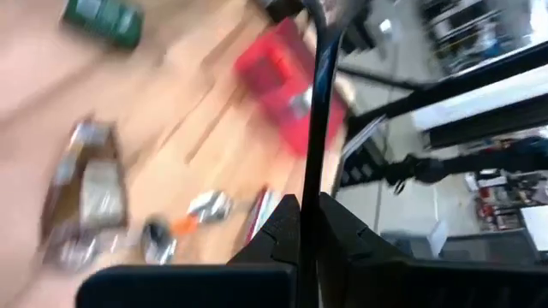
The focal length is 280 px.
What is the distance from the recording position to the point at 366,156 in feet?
2.837

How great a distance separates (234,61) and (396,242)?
152.3cm

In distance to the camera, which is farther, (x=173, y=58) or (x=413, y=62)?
(x=413, y=62)

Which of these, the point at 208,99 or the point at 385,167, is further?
the point at 385,167

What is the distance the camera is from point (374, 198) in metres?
2.830

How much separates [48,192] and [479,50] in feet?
19.260

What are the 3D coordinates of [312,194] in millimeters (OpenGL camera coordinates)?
(12, -13, -94)

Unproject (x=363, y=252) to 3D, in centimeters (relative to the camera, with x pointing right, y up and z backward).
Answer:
(1.9, -2.1, -6.2)

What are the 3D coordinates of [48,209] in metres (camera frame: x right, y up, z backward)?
(-0.224, -0.052, -0.270)

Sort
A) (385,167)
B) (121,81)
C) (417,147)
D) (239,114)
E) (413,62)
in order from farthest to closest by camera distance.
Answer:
(413,62)
(417,147)
(385,167)
(239,114)
(121,81)

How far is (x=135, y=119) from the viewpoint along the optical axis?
1.184ft

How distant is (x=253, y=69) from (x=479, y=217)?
22.095 ft

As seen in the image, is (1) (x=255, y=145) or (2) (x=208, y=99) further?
(1) (x=255, y=145)

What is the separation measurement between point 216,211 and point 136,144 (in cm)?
14.1

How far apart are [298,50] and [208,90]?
0.859 ft

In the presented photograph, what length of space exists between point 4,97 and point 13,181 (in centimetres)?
8.5

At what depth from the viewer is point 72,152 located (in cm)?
27.3

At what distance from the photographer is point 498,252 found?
4.610 feet

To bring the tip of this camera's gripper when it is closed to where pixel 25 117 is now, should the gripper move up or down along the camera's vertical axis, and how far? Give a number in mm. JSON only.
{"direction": "up", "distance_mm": 58}

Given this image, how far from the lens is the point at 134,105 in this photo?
1.197 ft

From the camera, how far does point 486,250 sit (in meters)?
1.440

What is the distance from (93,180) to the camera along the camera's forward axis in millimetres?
294

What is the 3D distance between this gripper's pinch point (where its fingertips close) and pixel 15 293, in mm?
291

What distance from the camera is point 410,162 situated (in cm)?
86.2

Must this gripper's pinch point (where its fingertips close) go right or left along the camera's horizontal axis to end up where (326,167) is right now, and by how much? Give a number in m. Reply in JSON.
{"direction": "right", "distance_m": 0.112}

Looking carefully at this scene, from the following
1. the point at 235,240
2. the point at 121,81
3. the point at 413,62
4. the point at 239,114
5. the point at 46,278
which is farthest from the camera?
the point at 413,62

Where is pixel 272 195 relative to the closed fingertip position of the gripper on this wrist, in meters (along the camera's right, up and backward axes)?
(-0.017, -0.049, -0.373)
